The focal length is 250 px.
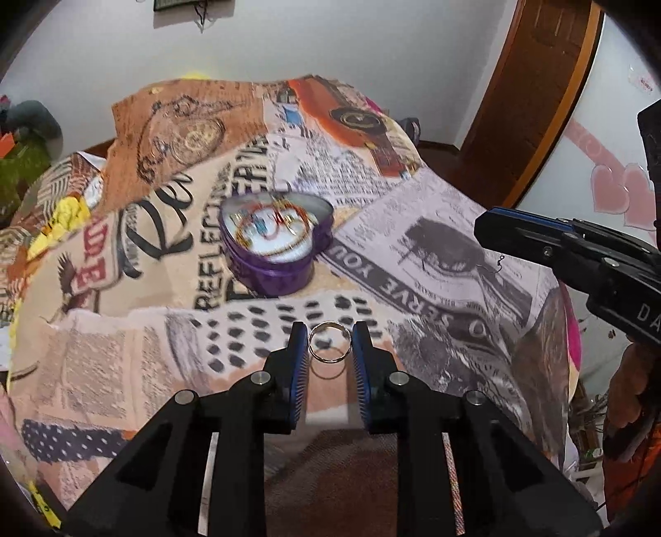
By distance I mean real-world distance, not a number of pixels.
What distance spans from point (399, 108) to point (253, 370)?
75.45 inches

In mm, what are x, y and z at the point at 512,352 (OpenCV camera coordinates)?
(165, 78, 178)

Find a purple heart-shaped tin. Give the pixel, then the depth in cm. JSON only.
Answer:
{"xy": [274, 244], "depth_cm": 18.9}

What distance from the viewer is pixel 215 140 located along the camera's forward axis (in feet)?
1.49

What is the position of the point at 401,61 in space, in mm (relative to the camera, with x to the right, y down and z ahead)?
(452, -1325, 1200)

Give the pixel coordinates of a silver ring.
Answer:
[330, 341]

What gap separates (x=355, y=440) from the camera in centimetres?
11.1

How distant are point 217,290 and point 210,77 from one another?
1.39 meters

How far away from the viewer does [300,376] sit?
88 millimetres

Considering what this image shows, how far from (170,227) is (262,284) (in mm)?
154

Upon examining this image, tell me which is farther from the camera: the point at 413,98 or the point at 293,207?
the point at 413,98

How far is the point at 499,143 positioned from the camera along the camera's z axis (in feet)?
4.91

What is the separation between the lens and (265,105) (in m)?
0.50

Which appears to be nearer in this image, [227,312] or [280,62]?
[227,312]

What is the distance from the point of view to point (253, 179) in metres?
0.28

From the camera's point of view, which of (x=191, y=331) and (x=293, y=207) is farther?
(x=293, y=207)

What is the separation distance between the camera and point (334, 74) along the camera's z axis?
1193 mm

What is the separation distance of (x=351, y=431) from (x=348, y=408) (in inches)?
0.56

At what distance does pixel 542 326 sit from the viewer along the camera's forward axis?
0.20m
